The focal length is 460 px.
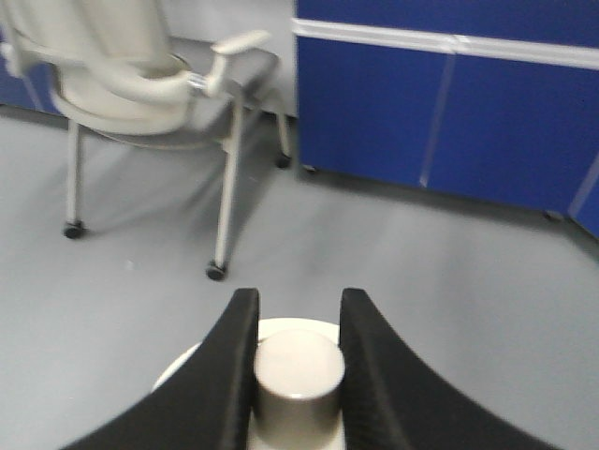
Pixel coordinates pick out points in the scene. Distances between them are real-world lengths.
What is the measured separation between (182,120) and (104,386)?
627 millimetres

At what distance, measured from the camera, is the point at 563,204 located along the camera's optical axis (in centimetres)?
123.9

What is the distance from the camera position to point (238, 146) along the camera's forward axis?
115.1 cm

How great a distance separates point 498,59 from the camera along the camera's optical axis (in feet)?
3.422

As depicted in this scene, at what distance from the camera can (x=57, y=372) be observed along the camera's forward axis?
1.087 metres

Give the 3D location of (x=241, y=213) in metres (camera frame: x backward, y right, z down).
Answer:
(-1.450, -0.179, 0.004)

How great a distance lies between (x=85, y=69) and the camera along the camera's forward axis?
3.192ft

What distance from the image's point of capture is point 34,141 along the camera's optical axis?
1831mm

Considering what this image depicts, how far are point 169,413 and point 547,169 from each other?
129.6 centimetres

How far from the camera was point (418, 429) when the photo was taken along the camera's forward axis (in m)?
0.072

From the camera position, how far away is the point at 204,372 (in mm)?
87

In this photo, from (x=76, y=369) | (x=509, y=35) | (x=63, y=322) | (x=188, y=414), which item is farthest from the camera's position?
(x=63, y=322)

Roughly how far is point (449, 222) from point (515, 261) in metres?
0.207

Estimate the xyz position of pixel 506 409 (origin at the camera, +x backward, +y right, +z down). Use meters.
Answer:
(-0.968, 0.434, 0.410)

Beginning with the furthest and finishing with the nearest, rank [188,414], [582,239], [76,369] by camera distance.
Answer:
[582,239] → [76,369] → [188,414]

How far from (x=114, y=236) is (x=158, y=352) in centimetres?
45.3

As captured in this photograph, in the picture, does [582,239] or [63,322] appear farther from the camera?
[582,239]

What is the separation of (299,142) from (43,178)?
36.79 inches

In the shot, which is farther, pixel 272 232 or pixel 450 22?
pixel 272 232

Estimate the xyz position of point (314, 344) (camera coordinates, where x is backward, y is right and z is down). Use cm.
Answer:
(-10.9, 0.4, 3.1)

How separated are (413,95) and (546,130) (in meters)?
0.326

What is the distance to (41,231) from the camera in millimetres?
1446

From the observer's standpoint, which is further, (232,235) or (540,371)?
(232,235)
